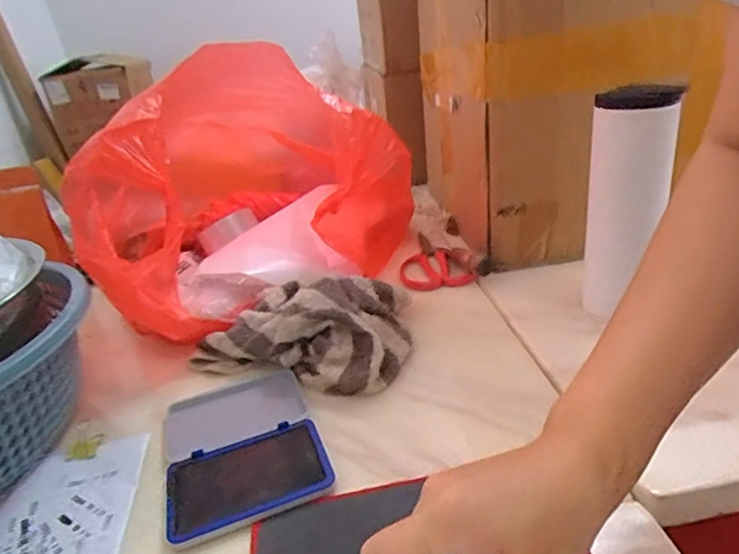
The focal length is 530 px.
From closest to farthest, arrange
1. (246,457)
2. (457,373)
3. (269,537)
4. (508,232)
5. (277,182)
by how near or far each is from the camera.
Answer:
1. (269,537)
2. (246,457)
3. (457,373)
4. (508,232)
5. (277,182)

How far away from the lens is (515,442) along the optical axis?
42.2cm

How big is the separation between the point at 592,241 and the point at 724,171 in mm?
233

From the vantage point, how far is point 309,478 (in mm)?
388

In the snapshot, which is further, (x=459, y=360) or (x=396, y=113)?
(x=396, y=113)

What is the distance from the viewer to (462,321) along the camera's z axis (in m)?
0.578

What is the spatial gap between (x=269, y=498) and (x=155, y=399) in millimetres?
197

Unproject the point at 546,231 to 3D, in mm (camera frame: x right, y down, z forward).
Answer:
(212, -55, 629)

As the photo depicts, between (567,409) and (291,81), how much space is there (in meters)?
0.633

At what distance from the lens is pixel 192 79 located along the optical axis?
2.274ft

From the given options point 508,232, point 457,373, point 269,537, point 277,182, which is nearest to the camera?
point 269,537

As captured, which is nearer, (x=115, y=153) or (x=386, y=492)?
(x=386, y=492)

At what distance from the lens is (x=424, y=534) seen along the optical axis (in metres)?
0.227

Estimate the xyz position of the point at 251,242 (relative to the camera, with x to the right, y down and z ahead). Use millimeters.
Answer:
(-151, -44, 671)

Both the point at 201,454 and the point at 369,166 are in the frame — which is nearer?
the point at 201,454

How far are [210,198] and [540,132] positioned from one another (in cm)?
54.4

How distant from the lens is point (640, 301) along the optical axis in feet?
0.976

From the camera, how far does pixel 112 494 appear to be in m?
0.404

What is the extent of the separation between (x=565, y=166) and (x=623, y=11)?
15.9cm

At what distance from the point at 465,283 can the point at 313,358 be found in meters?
0.232

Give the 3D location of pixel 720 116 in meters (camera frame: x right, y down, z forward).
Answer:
(0.196, -0.090, 0.294)

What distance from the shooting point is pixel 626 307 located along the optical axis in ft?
1.002

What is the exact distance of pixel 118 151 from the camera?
538mm
